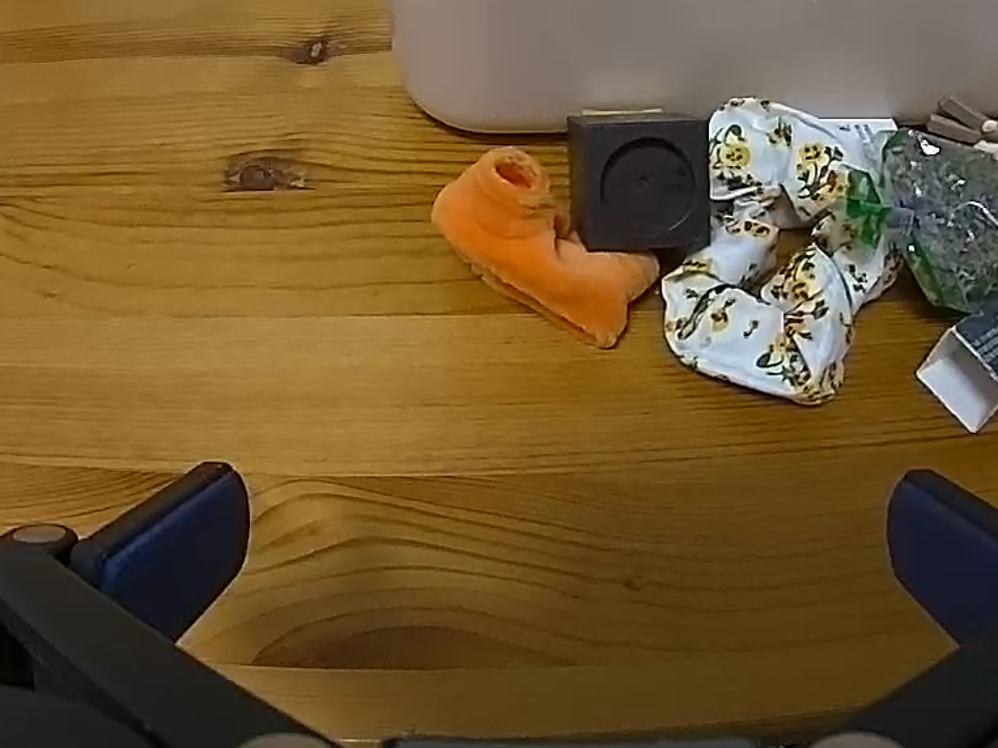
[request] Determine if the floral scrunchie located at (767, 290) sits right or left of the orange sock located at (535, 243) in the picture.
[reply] Right
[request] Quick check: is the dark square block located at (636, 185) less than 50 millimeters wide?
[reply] Yep
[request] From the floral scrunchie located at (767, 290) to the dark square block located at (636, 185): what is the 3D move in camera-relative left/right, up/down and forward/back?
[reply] Left: 34 millimeters, up: 27 millimeters, back: 1 millimeter
